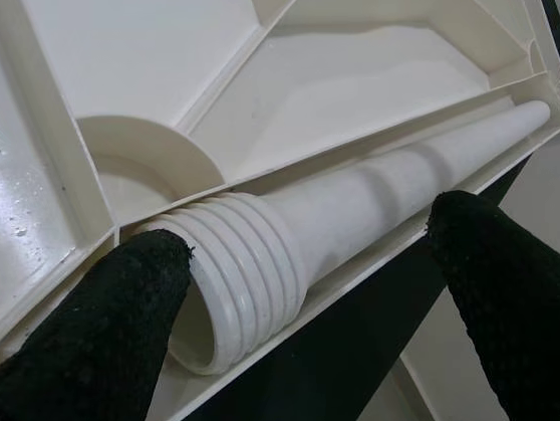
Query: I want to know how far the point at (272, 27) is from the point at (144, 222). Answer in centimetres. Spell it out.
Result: twelve centimetres
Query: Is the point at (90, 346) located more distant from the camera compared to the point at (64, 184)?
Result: no
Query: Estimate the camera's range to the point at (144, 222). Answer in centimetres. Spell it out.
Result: eleven centimetres
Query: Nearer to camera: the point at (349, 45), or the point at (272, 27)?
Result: the point at (272, 27)
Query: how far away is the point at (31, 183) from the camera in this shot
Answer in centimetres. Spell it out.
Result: eleven centimetres
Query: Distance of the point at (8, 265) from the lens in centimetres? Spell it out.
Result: ten centimetres
